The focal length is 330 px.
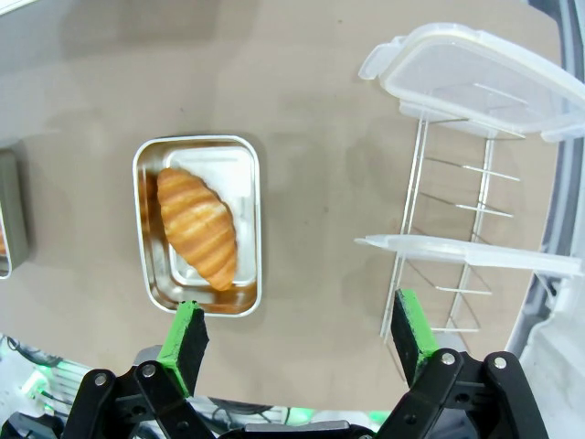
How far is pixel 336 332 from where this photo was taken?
1.321 ft

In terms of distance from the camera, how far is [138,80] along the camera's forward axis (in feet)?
1.083

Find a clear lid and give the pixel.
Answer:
(475, 74)

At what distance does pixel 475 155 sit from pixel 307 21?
24.0 cm

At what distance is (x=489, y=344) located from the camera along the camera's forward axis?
1.321 ft

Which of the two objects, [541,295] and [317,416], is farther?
[541,295]

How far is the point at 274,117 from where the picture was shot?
0.339 metres

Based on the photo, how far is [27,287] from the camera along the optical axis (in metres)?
0.410

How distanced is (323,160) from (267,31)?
15.4cm

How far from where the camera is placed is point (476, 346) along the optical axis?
40.3 centimetres

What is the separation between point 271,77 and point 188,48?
10.0 cm

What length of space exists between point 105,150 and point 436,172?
15.25 inches

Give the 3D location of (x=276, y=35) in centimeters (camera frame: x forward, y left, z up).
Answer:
(31.5, 1.7, 20.4)

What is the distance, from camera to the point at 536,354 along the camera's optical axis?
1.214 m

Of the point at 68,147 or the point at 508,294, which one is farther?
the point at 508,294

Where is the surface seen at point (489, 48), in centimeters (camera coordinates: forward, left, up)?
(16.7, -12.7, 11.5)

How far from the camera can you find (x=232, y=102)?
336mm

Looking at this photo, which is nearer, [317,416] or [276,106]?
[276,106]
